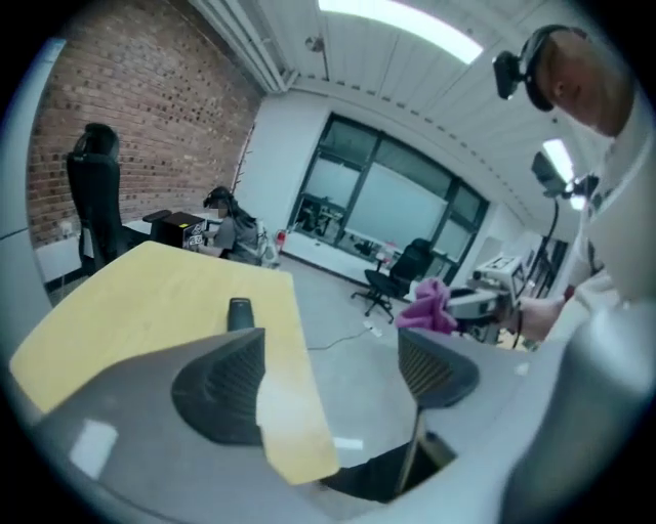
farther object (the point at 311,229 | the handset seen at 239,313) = point at 311,229
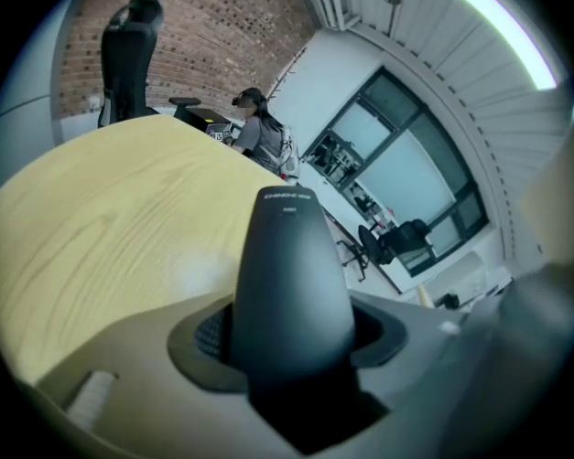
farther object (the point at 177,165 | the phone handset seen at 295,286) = point at 177,165
